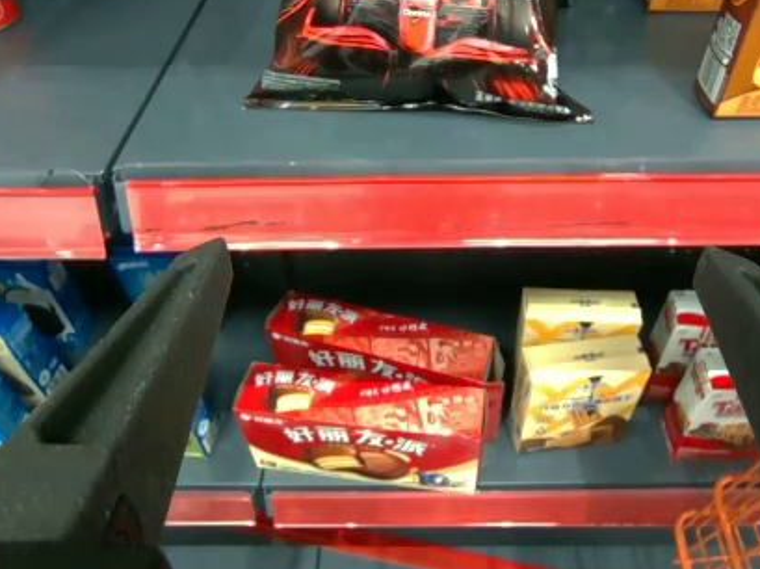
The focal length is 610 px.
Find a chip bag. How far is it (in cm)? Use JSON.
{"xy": [417, 26], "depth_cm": 34.2}
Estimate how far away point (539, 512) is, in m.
0.69
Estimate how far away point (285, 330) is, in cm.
64.7
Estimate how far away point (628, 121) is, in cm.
39.1
